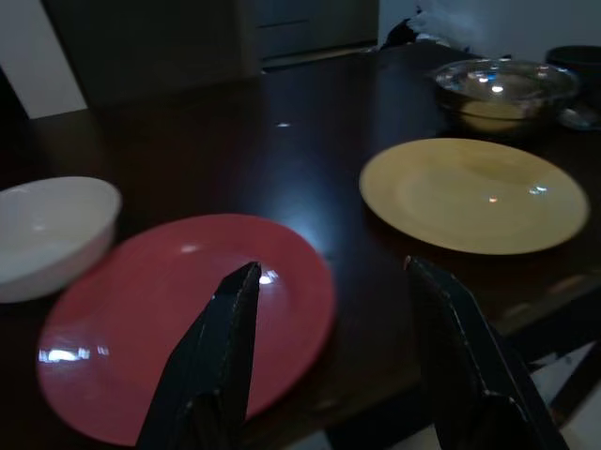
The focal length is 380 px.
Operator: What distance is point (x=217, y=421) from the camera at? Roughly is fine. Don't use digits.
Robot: sixty-seven millimetres
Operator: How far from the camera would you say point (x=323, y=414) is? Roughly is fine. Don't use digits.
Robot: two hundred thirty-four millimetres
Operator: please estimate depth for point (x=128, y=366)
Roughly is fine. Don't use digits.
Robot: two hundred seventy-one millimetres
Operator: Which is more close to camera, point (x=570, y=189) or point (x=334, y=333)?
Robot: point (x=334, y=333)
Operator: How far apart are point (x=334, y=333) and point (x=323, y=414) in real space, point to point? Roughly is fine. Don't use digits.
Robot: fifty-five millimetres
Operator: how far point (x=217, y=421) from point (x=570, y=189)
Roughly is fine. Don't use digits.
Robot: three hundred ninety-four millimetres
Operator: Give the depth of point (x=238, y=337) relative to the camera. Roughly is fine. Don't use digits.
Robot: eighty millimetres
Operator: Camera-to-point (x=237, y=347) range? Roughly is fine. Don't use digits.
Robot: seventy-eight millimetres
